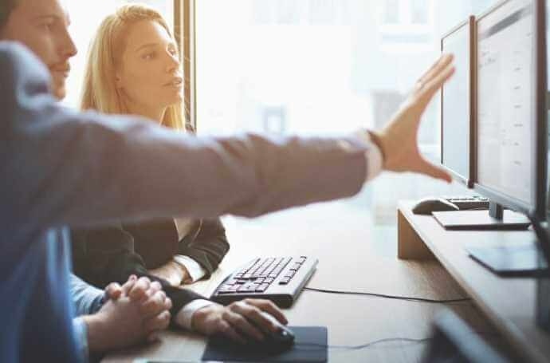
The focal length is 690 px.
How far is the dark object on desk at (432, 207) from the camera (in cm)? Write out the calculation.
Edge pixels: (411, 210), (453, 204)
True span ≈ 10.9 cm
Apparent span = √((453 - 411)² + (210 - 204)²) = 42 px
Distance = focal length × true span / apparent span = 690 × 10.9 / 42 = 179.1 cm
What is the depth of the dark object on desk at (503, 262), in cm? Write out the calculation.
Edge pixels: (469, 256), (542, 252)
True span ≈ 11.9 cm
Apparent span = √((542 - 469)² + (256 - 252)²) = 73 px
Distance = focal length × true span / apparent span = 690 × 11.9 / 73 = 112.5 cm
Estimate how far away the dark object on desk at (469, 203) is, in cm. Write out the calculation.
Edge pixels: (446, 201), (488, 199)
True span ≈ 10.7 cm
Apparent span = √((488 - 446)² + (201 - 199)²) = 42 px
Distance = focal length × true span / apparent span = 690 × 10.7 / 42 = 175.8 cm
